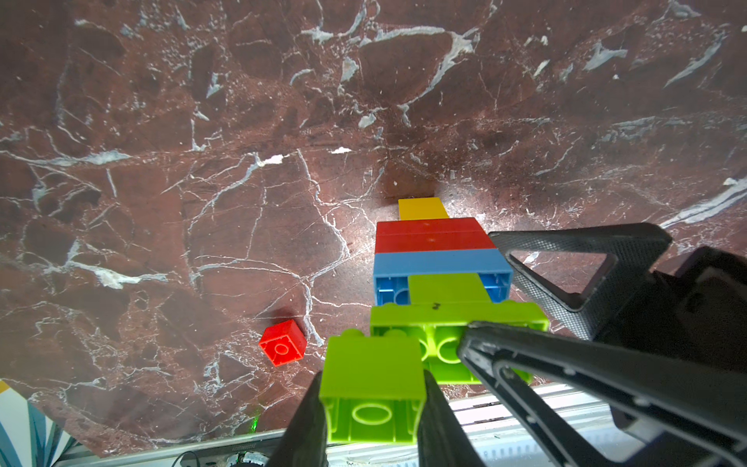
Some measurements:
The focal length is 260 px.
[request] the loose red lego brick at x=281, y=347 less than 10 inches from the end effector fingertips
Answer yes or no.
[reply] yes
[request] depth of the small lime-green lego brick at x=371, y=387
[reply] approximately 3.1 inches
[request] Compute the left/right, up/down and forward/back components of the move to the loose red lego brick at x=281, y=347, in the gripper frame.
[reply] left 3.5 inches; down 4.8 inches; forward 4.7 inches
